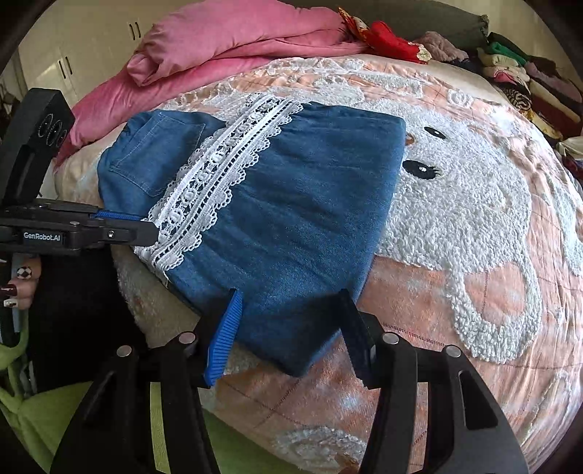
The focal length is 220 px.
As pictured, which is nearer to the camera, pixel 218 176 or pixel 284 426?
pixel 284 426

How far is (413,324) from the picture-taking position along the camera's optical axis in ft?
0.337

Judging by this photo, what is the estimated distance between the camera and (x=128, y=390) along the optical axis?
0.044 meters

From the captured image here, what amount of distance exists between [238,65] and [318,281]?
0.743 m

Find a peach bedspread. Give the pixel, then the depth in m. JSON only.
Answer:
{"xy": [474, 255], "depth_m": 0.114}

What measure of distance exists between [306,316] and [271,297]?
0.86 inches

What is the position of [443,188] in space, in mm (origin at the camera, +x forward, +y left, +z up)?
(148, -126, 42)

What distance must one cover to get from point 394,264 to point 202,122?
242 mm

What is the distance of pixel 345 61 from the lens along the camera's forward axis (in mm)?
429

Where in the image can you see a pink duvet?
[226, 40]

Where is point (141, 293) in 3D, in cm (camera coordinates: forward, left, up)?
(16.2, 13.0, -4.7)

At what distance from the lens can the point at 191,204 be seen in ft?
0.513

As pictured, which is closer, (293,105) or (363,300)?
(363,300)

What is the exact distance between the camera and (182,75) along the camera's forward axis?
1.513 ft

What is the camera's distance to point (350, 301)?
10.2 centimetres

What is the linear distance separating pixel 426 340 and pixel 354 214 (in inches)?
3.47

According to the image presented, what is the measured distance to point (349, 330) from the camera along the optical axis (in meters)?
0.089

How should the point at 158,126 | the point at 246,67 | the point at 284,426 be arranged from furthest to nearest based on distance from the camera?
the point at 246,67, the point at 158,126, the point at 284,426

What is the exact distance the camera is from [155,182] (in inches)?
7.61
